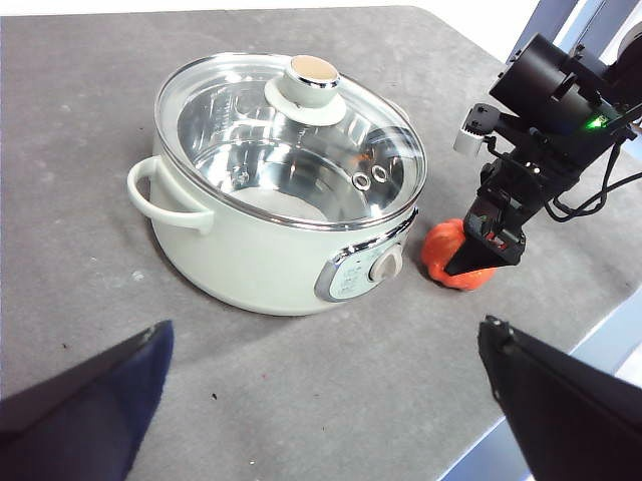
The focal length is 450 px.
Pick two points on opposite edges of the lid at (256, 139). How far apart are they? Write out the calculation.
Physical span ≈ 23.6 cm
Edge pixels: (159, 135), (422, 147)
Span in the image = √((422 − 159)² + (147 − 135)²) = 263 px
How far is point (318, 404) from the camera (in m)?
0.389
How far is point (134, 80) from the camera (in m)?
0.636
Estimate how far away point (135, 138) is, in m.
0.561
